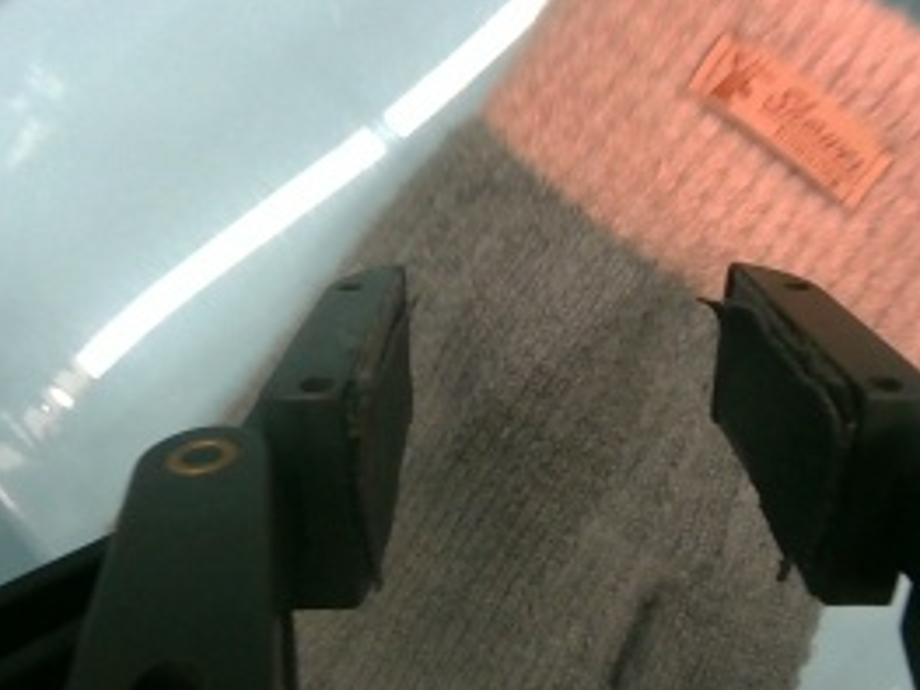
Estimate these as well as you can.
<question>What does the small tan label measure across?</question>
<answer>Around 1.5 cm</answer>
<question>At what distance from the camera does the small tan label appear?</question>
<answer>Around 15.0 cm</answer>
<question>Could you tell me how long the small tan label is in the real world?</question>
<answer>Around 4.1 cm</answer>
